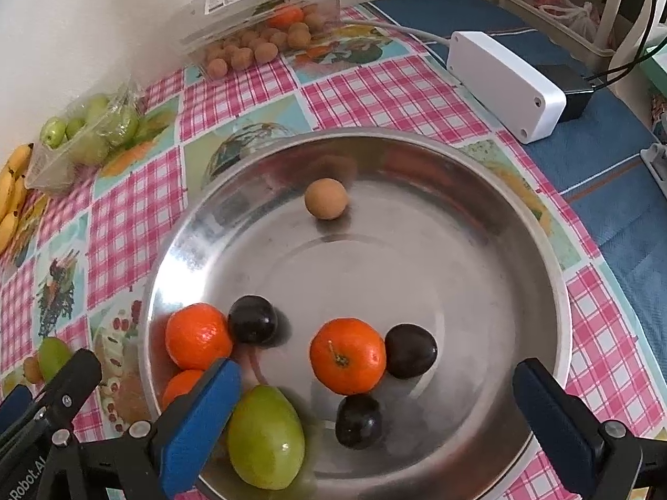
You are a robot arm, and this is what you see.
Prompt: Can you confirm whether the central mandarin at pixel (347, 355) is narrower than 2 centimetres? Answer yes or no.
Response: no

Prompt: From the central mandarin at pixel (347, 355), is the white adapter block at pixel (508, 84) down or up in the frame?
Response: up

Prompt: hey, in this photo is the metal bowl at pixel (534, 244) on the left or right side of the central mandarin at pixel (347, 355)?
Response: right

Prompt: Which horizontal direction should the white adapter block at pixel (508, 84) be moved so that it is in the centre of the image, not off to one side?
Response: left

